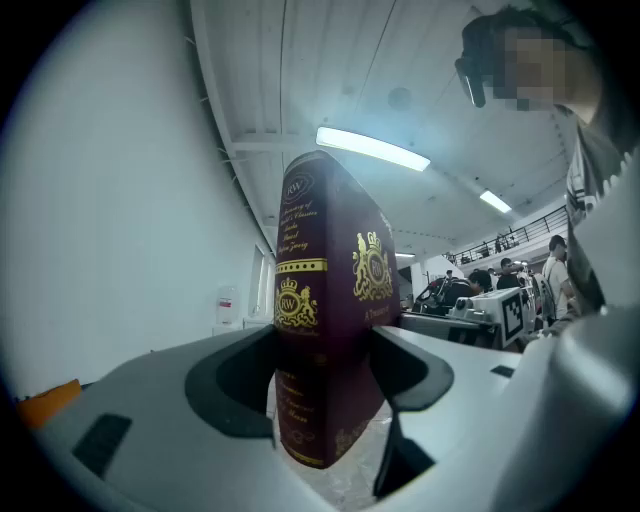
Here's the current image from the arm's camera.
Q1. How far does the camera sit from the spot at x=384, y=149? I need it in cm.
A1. 116.0

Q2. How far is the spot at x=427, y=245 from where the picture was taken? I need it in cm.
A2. 433.8

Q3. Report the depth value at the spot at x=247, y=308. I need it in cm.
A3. 284.0

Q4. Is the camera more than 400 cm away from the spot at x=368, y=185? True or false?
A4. false

